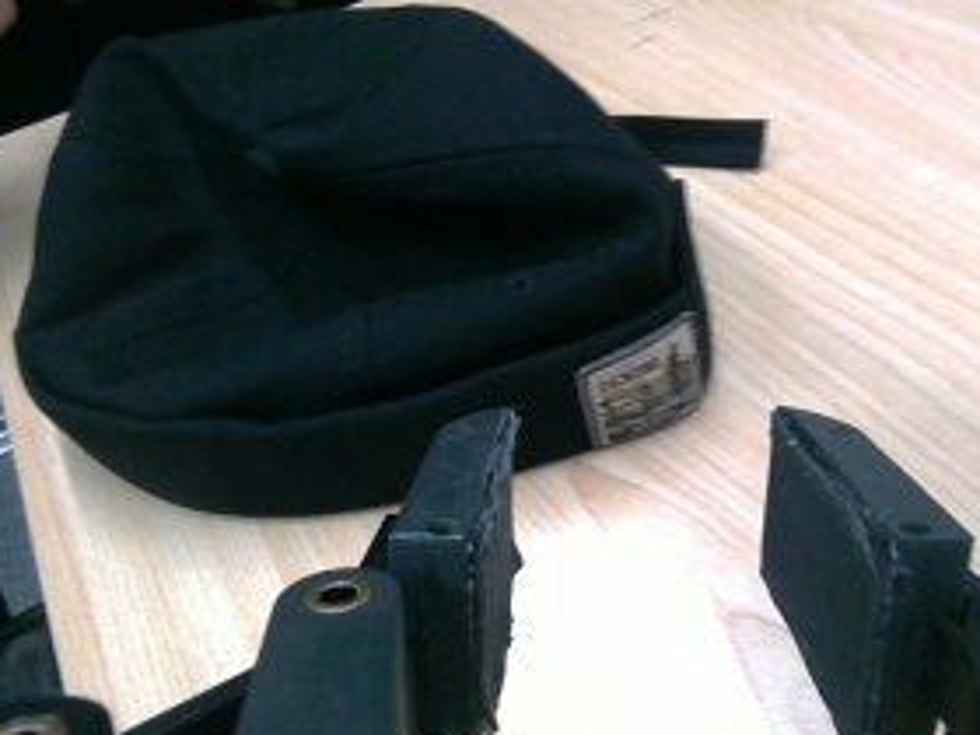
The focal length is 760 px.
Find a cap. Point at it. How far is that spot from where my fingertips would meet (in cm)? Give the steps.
Where the fingertips would meet: pixel (636, 463), depth ≈ 11.2 cm
Cap: pixel (362, 246), depth ≈ 19.1 cm
Forward = object depth - fingertip depth = 19.1 - 11.2 = 7.9 cm
Right of the fingertips ≈ -6.3 cm
Down from the fingertips ≈ -5.0 cm
Total distance = √(forward² + right² + down²) = √(7.9² + (-6.3)² + (-5.0)²) = 11.3 cm
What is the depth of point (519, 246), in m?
0.18
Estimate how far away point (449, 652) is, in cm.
7.5
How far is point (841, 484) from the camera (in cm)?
8.2
